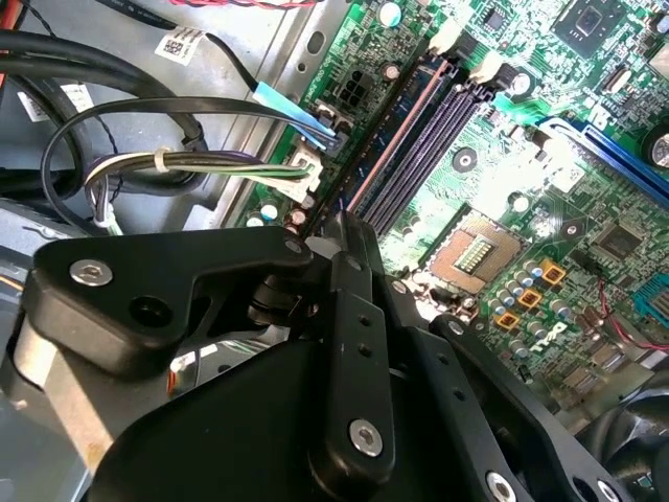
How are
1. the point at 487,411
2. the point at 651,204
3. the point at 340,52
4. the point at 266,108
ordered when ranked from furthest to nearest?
the point at 651,204
the point at 340,52
the point at 266,108
the point at 487,411

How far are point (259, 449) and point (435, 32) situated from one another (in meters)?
0.168

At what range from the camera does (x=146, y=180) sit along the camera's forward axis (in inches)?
7.94

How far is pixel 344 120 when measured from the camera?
0.577ft

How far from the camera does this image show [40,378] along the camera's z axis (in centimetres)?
6.8

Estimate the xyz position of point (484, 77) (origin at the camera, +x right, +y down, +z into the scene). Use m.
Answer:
(0.060, -0.068, 0.162)

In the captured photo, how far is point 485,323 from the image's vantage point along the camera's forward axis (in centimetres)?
24.8

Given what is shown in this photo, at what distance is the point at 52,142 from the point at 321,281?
0.111 metres

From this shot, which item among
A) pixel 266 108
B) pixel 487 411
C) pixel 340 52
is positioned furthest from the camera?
pixel 340 52

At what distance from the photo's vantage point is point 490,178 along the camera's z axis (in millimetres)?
201

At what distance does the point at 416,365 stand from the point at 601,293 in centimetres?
20.7

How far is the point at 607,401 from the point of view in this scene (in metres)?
0.251

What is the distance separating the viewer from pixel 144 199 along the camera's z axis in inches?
8.25

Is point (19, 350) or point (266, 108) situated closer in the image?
point (19, 350)

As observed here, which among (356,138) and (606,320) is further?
(606,320)

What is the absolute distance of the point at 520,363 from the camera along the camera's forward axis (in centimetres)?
26.6

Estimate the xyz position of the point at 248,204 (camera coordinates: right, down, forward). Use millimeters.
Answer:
(-41, -22, 200)

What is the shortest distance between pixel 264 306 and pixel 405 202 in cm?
11.2

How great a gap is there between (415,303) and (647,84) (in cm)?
16.0

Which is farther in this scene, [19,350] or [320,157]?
[320,157]

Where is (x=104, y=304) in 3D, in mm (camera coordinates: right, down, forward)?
(-36, 9, 65)

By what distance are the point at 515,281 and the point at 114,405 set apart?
0.217 m

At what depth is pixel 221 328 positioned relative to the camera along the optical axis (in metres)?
0.102
